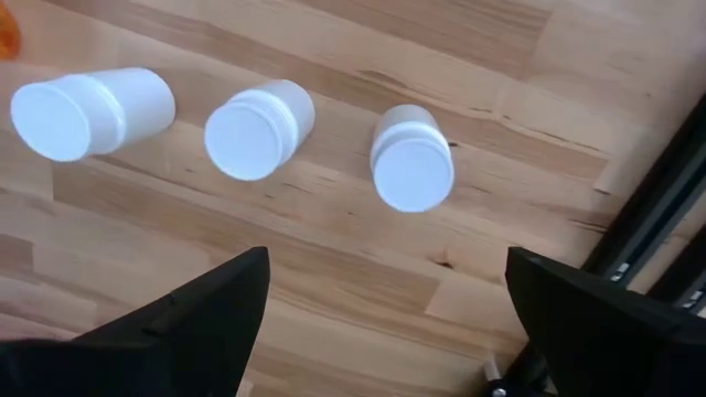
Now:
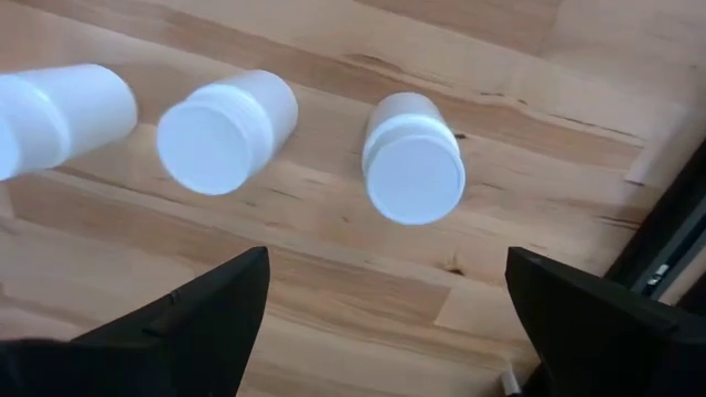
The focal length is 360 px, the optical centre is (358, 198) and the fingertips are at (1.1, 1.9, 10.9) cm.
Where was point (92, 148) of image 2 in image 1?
[137, 140]
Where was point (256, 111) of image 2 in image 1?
[286, 114]
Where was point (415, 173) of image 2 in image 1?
[414, 169]
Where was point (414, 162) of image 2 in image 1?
[413, 160]
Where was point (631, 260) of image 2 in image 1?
[599, 259]
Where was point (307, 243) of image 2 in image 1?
[314, 233]
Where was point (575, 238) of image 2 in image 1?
[552, 239]
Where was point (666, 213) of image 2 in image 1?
[628, 219]
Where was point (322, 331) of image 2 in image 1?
[323, 317]
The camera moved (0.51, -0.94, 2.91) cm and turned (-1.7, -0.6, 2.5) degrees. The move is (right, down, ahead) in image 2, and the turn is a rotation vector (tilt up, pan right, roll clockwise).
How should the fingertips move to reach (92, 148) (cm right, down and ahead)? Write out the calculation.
In image 1: (137, 140)
Lens distortion: small
With the camera's turn undone = (137, 140) rotated by (1.7, 0.6, -2.5) degrees = (139, 139)
Shift in x = 139 - 92 = 47 px
Pixels from centre = 139 - 358 = -219 px
Depth = (focal length * move right - pixels from centre * move ahead) / shift = (360 * 0.51 - (-219) * 2.91) / 47 = (183.6 - (-637.29)) / 47 = 820.89 / 47 = 17.5 cm
Right of the camera: about -13.2 cm
Down from the camera: about -2.5 cm
From the fingertips = (right, down, depth) - fingertips = (-13.2, -2.5, 17.5) - (1.1, 1.9, 10.9) = (-14.3, -4.4, 6.6) cm
Between the fingers? no
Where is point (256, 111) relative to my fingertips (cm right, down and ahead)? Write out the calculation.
In image 1: (286, 114)
Lens distortion: small
With the camera's turn undone = (286, 114) rotated by (1.7, 0.6, -2.5) degrees = (286, 106)
Shift in x = 286 - 256 = 30 px
Pixels from centre = 286 - 358 = -72 px
Depth = (focal length * move right - pixels from centre * move ahead) / shift = (360 * 0.51 - (-72) * 2.91) / 30 = (183.6 - (-209.52)) / 30 = 393.12 / 30 = 13.1 cm
Right of the camera = (x - centre x) * depth / focal length = (256 - 358) * 13.1 / 360 = -3.7 cm
Down from the camera = (y - centre y) * depth / focal length = (111 - 198) * 13.1 / 360 = -3.2 cm
From the fingertips = (right, down, depth) - fingertips = (-3.7, -3.2, 13.1) - (1.1, 1.9, 10.9) = (-4.8, -5.1, 2.2) cm
Between the fingers? no
